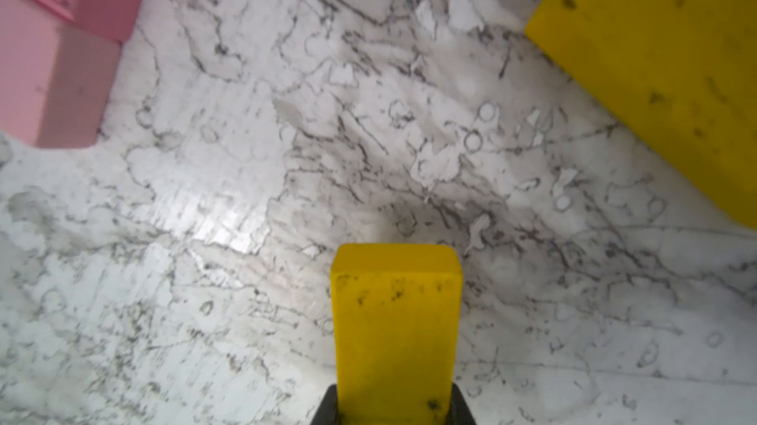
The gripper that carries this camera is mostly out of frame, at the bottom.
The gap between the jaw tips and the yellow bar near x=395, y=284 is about 4.9 centimeters.
